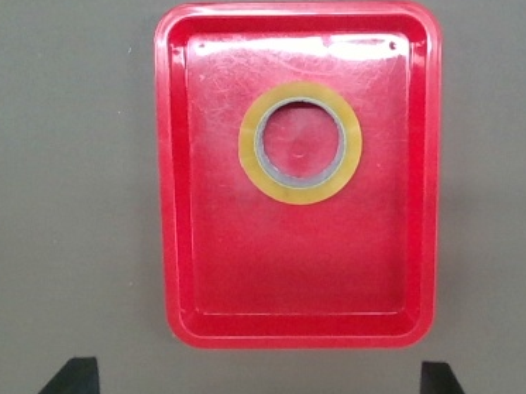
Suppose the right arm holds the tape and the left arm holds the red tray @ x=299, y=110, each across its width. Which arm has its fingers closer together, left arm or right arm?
right arm

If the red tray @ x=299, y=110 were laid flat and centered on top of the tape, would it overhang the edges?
yes

